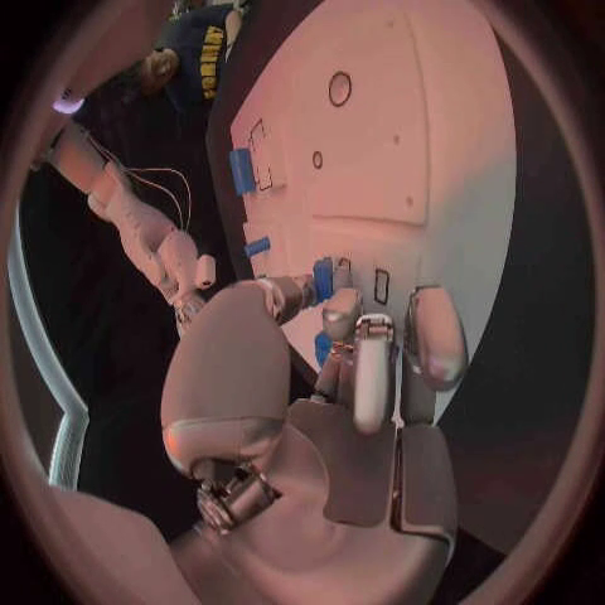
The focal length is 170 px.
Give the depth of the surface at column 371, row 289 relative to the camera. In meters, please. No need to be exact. 0.13m
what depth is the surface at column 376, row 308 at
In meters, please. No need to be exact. 0.14m
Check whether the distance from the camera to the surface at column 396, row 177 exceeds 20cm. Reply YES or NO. NO
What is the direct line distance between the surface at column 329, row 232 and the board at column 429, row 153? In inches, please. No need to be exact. 4in
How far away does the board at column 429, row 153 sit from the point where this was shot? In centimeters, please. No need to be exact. 7cm
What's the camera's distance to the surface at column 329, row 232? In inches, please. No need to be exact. 6in
